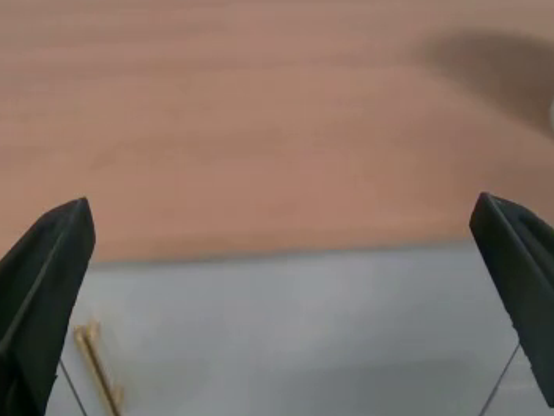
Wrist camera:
Question: Please compute the straight-line distance between the spot at 270,33 and the spot at 382,404. [cm]
Answer: about 42.5 centimetres

Question: The spot at 415,47 and the spot at 292,358: which is further from the camera?
Answer: the spot at 415,47

Question: What is the distance between the camera and the spot at 320,259 in cm?
Answer: about 34.9 centimetres

Question: Check if the spot at 382,404 is closer to camera than the spot at 416,29. Write 1 for yes and 0 for no.
Answer: 1

